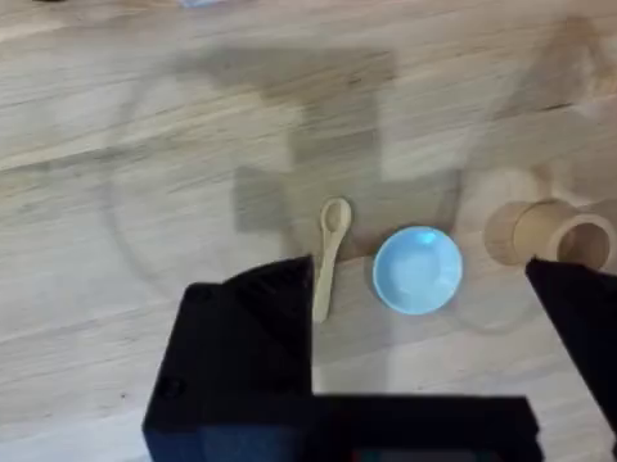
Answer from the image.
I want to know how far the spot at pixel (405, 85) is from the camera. That's 384 mm.
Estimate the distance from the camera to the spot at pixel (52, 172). Close to 378 mm.
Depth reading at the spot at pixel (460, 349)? Approximately 431 mm.
